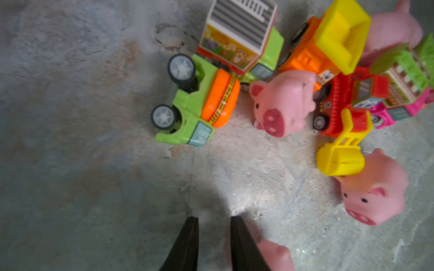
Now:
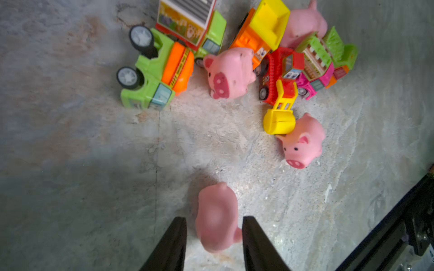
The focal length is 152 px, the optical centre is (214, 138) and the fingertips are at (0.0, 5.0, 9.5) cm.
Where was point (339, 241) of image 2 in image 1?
out of view
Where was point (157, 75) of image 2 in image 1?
[196, 111]
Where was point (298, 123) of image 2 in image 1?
[369, 164]
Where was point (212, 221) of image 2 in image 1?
out of view
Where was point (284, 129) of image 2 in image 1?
[347, 171]
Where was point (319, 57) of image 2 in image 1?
[410, 79]
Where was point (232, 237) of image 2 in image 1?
out of view
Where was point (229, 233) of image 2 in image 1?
out of view
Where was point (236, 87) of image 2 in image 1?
[293, 126]
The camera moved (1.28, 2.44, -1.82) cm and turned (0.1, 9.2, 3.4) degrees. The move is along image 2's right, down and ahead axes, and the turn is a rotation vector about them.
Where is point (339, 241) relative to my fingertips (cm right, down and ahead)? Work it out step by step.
Same point in image 1: out of view, so can't triangulate
Estimated depth ≈ 18.3 cm
Right of the camera ≈ 15.2 cm
Down from the camera ≈ 11.6 cm
Offset = (right, down, depth) − fingertips = (15.2, 11.6, 18.3) − (0.0, 5.0, 9.5) = (15.2, 6.6, 8.8) cm
Between the fingers? no
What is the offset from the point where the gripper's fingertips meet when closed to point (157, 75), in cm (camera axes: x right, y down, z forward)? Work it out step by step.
Same point in image 1: (196, 111)
Lens distortion: small
With the camera's turn undone = (196, 111) rotated by (-0.1, -9.2, -3.4) degrees = (169, 112)
Parallax in y = 112 − 75 = 37 px
Pixels from centre = 112 − 138 = -26 px
Depth = (focal length × move down − pixels from centre × move ahead) / parallax = (152 × 2.44 − (-26) × (-1.82)) / 37 = (370.88 − 47.32) / 37 = 323.56 / 37 = 8.7 cm
Right of the camera ≈ -3.3 cm
Down from the camera ≈ -3.4 cm
Offset = (right, down, depth) − fingertips = (-3.3, -3.4, 8.7) − (0.0, 5.0, 9.5) = (-3.3, -8.4, -0.8) cm
Between the fingers? no
